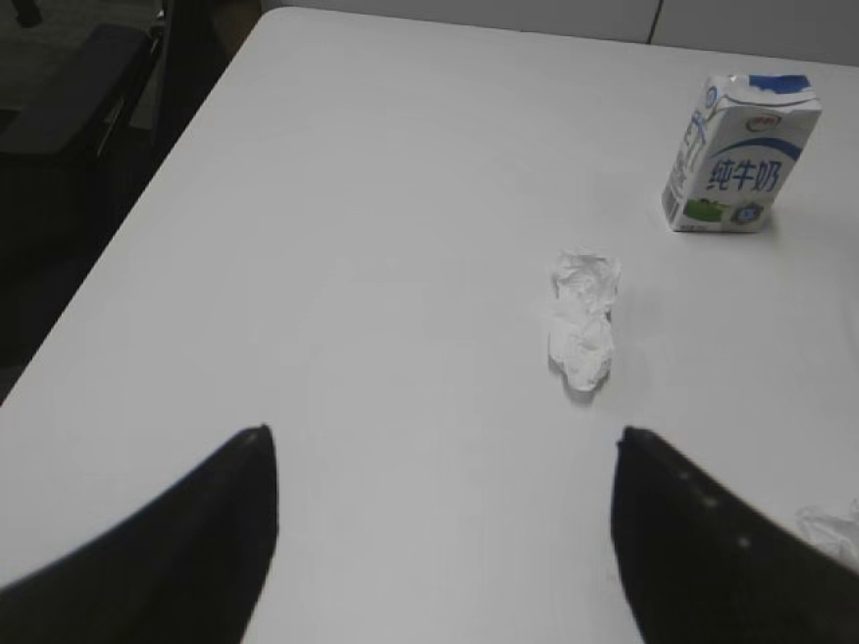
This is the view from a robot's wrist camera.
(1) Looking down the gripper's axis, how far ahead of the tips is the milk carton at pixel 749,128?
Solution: roughly 32.9 centimeters
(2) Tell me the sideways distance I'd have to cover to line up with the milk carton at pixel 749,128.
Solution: 19.6 centimeters right
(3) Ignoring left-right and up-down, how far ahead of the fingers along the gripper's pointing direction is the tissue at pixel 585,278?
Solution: roughly 29.9 centimeters
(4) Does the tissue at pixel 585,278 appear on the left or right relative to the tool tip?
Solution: right
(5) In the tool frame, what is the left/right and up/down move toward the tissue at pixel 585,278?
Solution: 9.6 centimeters right, then 6.6 centimeters down
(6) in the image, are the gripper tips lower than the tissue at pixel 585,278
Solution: yes
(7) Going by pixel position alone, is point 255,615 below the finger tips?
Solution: yes
